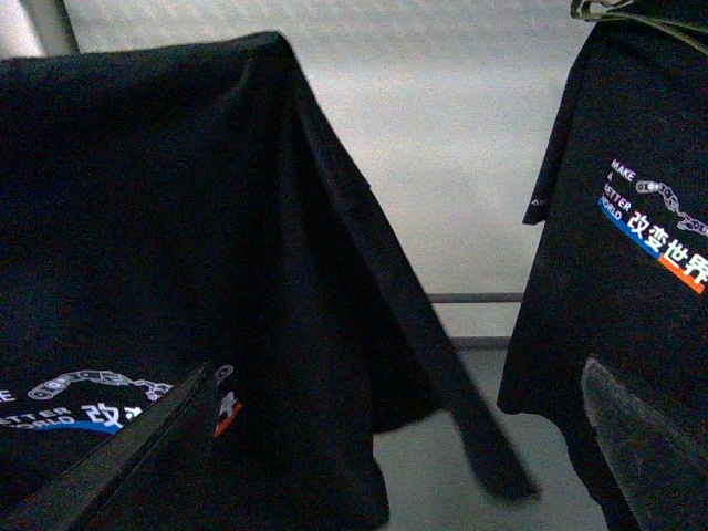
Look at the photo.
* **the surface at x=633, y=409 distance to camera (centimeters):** 8
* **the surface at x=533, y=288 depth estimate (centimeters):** 81
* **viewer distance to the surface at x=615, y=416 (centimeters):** 9
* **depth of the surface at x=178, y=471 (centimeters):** 8
